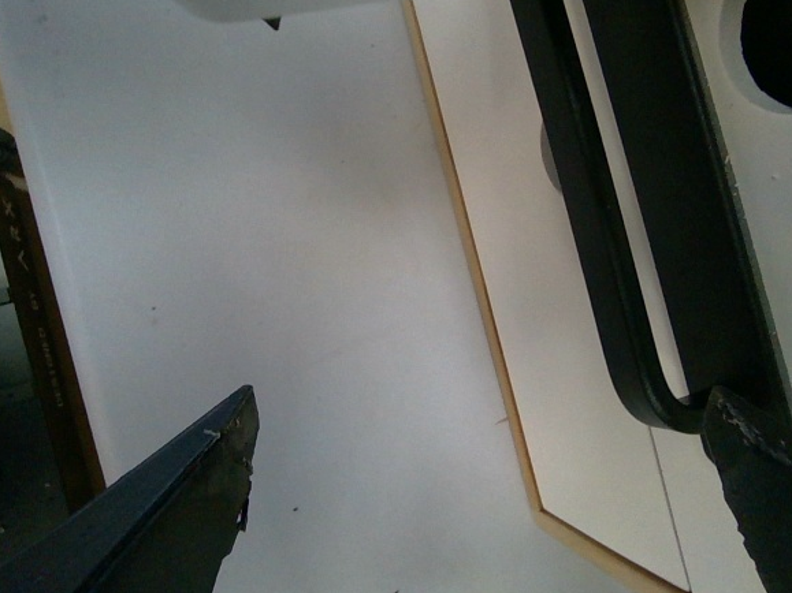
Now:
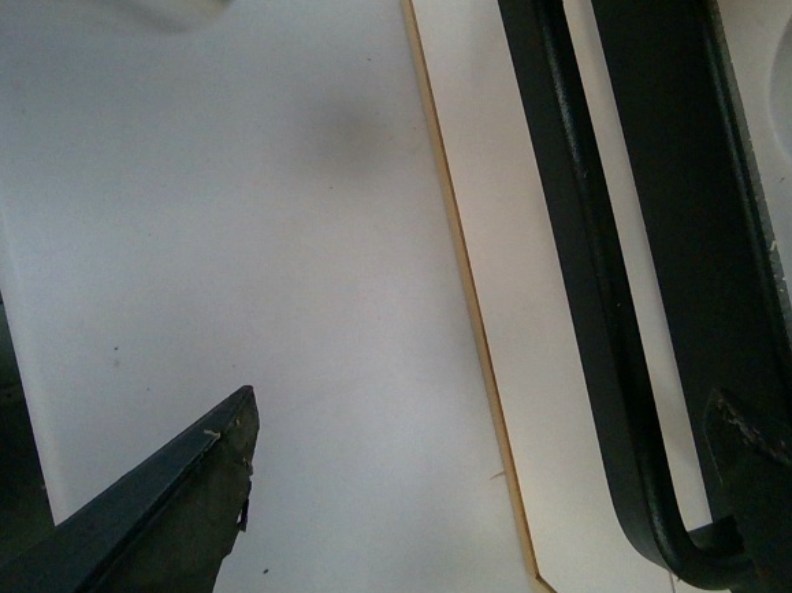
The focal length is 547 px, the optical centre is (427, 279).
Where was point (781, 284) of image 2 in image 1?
[735, 189]
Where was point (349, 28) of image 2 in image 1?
[354, 17]
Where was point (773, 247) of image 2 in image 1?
[727, 161]
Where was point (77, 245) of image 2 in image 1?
[115, 214]
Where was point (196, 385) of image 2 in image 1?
[226, 341]
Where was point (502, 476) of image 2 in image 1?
[505, 419]
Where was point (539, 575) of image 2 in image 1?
[542, 508]
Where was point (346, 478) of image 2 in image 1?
[365, 424]
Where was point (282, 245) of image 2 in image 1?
[300, 213]
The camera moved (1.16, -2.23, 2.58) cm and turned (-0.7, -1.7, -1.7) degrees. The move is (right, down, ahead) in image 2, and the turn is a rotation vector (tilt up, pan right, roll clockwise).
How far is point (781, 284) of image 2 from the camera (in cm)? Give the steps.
Match in image 1: (735, 189)
Lens distortion: small
Corrected for the turn = (735, 189) rotated by (0.7, 1.7, 1.7) degrees = (760, 190)
Shift in y = 190 - 284 = -94 px
Pixels from centre = 190 - 279 = -89 px
Depth = (focal length * move down - pixels from centre * move ahead) / shift = (547 * (-2.23) - (-89) * 2.58) / (-94) = (-1219.81 - (-229.62)) / (-94) = -990.19 / (-94) = 10.5 cm
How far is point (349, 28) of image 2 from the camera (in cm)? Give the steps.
Match in image 1: (354, 17)
Lens distortion: small
Corrected for the turn = (354, 17) rotated by (0.7, 1.7, 1.7) degrees = (378, 8)
Shift in x = 378 - 349 = 29 px
Pixels from centre = 378 - 427 = -49 px
Depth = (focal length * move right - pixels from centre * move ahead) / shift = (547 * 1.16 - (-49) * 2.58) / 29 = (634.52 - (-126.42)) / 29 = 760.94 / 29 = 26.2 cm
